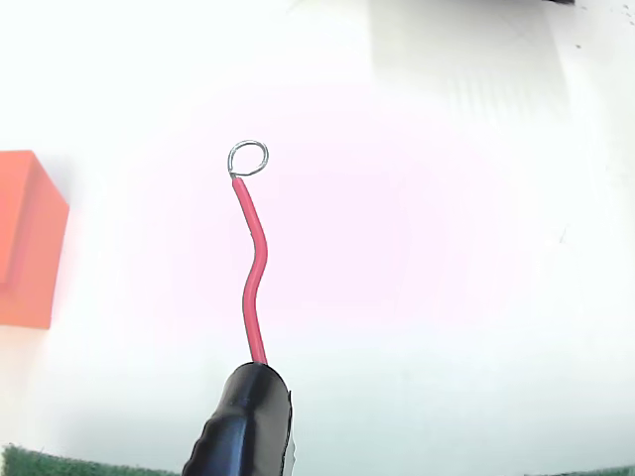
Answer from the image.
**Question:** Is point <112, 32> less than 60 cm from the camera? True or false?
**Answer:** true

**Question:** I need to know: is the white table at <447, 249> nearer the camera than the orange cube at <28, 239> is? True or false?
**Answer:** false

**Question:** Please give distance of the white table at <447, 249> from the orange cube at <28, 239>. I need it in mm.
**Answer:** approx 150 mm

